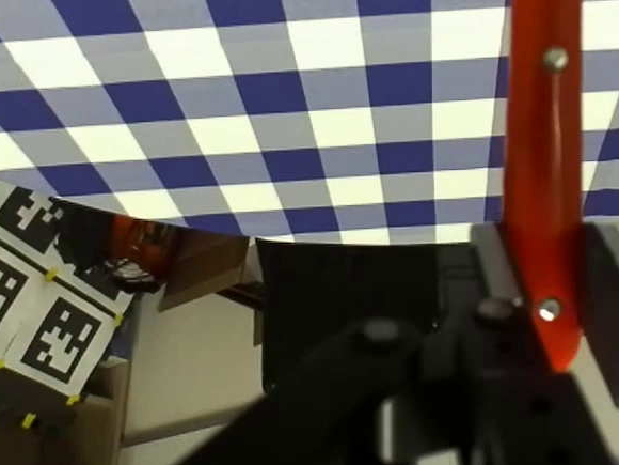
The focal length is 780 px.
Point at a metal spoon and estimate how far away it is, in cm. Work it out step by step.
Position in the image: (545, 72)
Edge pixels: (508, 87), (581, 87)
Apparent size = 581 - 508 = 73 px
True size ≈ 1.4 cm
Depth = focal length * true size / apparent size = 780 * 1.4 / 73 = 15.0 cm
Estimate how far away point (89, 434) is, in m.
2.419
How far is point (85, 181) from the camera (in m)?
0.575
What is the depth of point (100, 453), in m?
2.382
